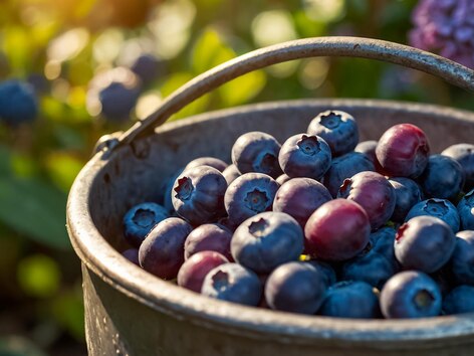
To grasp the blueberry located at (267, 241), the gripper must open about 0.018 metres.
Measured point to point, the pile of blueberries located at (357, 227) and the bucket rim located at (319, 324) are 0.038 metres apart.
In camera coordinates, the blueberry located at (267, 241) has a depth of 0.272 metres.
